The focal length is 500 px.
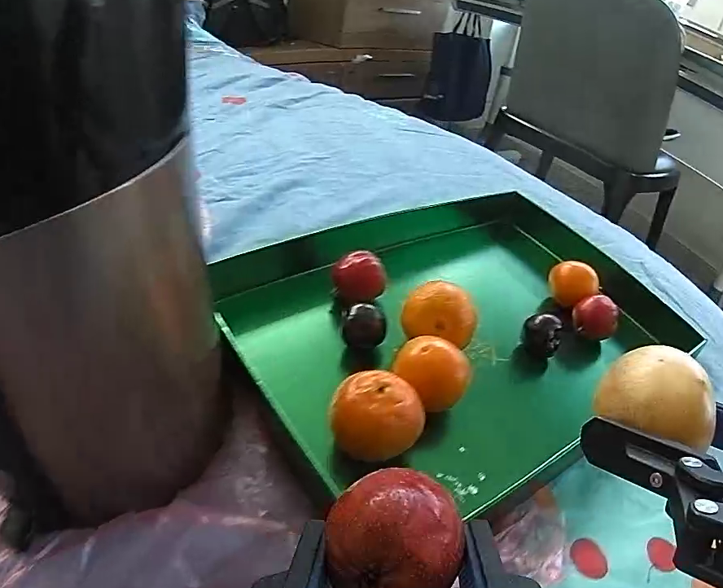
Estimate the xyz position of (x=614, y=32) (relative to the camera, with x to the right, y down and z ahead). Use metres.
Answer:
(0.524, -0.611, 0.894)

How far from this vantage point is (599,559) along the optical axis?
0.654ft

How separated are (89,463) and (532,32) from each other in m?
1.244

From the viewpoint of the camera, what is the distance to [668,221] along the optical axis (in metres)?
1.541

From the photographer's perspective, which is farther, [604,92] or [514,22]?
[514,22]

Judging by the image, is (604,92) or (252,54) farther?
(252,54)

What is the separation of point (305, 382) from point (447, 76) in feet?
5.294

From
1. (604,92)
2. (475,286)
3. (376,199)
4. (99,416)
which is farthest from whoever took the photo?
(604,92)

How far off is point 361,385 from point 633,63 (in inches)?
41.16

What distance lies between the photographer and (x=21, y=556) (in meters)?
0.169

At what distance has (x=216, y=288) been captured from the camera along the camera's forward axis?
32.3cm

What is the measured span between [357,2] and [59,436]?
1.747 metres

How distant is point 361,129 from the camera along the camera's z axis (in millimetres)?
636

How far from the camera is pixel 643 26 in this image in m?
0.835

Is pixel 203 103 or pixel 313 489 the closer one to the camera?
pixel 313 489

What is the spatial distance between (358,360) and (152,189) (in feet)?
0.578

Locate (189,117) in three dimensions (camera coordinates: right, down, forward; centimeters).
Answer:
(-6.3, -6.8, 17.1)

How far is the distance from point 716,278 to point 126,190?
169.6 centimetres

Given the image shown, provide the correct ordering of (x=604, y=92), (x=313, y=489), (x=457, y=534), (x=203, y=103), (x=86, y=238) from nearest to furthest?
(x=457, y=534), (x=86, y=238), (x=313, y=489), (x=203, y=103), (x=604, y=92)

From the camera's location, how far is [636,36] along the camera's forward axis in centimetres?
85.9

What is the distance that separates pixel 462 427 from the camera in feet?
0.871

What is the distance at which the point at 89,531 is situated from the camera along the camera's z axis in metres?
0.183

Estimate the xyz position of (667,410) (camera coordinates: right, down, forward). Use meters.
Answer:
(0.106, 0.035, 0.147)
